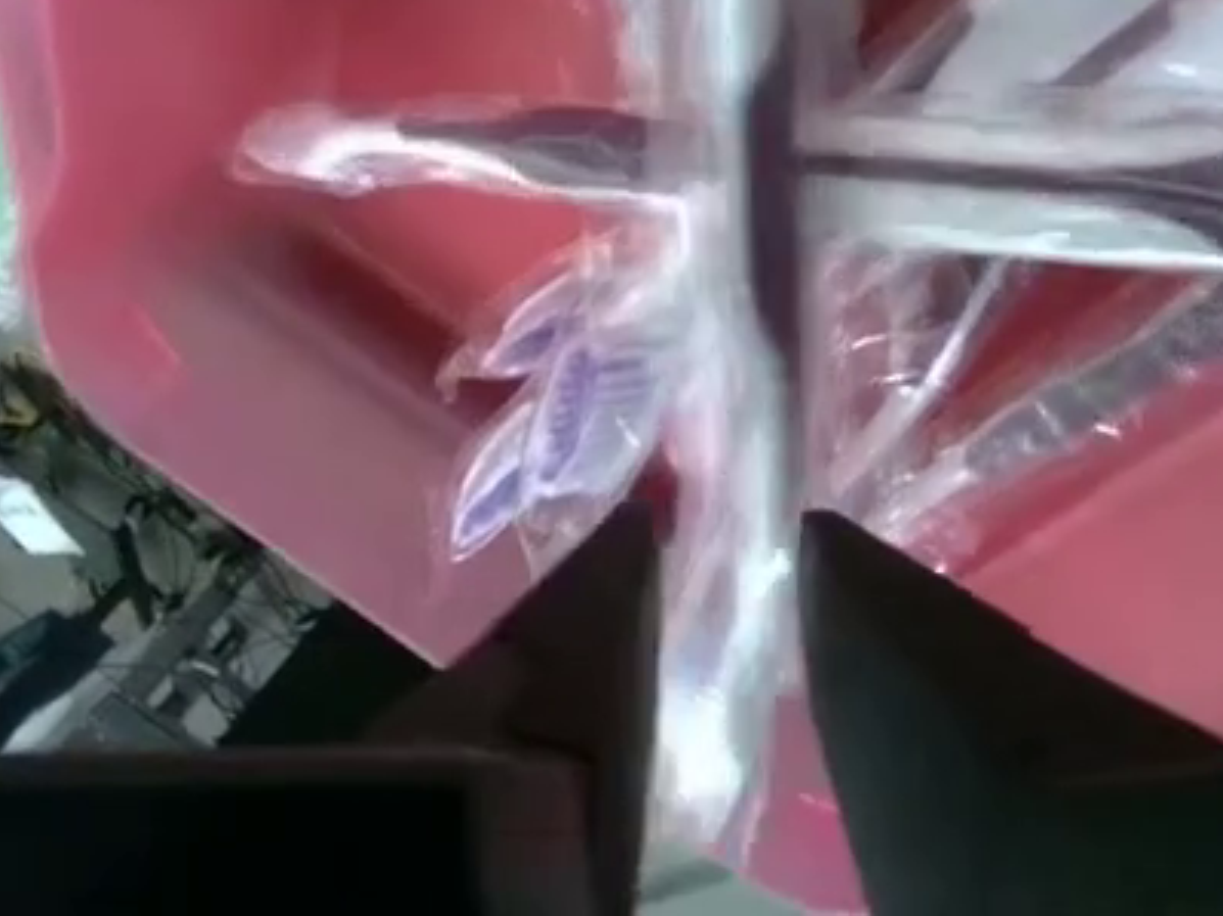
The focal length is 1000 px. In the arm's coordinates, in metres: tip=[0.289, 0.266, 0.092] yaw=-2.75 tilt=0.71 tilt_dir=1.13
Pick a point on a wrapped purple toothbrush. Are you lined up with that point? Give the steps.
Wrapped purple toothbrush: at (721, 274)
Going straight down, the gripper lands at: (812, 424)
Offset right in the image ≈ -0.016 m
Offset up in the image ≈ 0.014 m
Image right, in the arm's axes = (cos(yaw), sin(yaw)) = (cos(-2.75), sin(-2.75)) = (-0.924, -0.382)
Image up, in the arm's axes = (-sin(yaw), cos(yaw)) = (0.382, -0.924)
Move = offset right * image right + offset up * image up = -0.016 * (-0.924, -0.382) + 0.014 * (0.382, -0.924) = (0.020, -0.007) m
New position = tip + move = (0.289, 0.266) + (0.020, -0.007) = (0.309, 0.259) m
Distance to move = sqrt(0.020^2 + (-0.007)^2) = 0.021 m
Lined up (within 0.02 m)? 0.021 >= 0.02, so no
